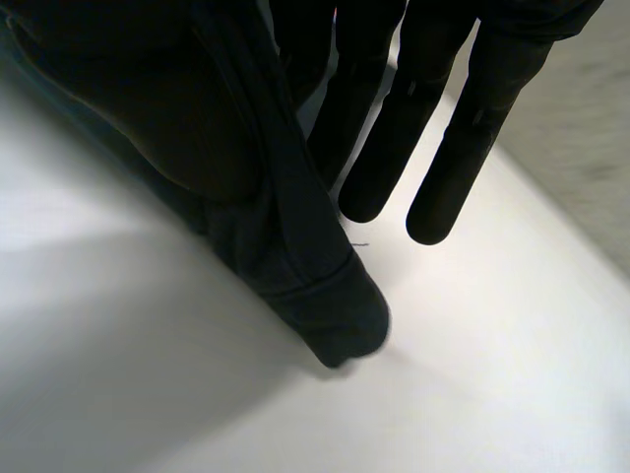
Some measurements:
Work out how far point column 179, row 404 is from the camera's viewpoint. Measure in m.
0.118 metres.
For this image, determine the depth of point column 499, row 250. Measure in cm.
It's about 32.8 centimetres away.
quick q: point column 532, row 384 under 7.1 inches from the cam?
no
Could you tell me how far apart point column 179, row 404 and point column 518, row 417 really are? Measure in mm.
About 174 millimetres apart.
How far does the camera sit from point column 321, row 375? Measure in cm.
Around 15.0 centimetres.
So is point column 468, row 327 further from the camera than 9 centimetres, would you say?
yes
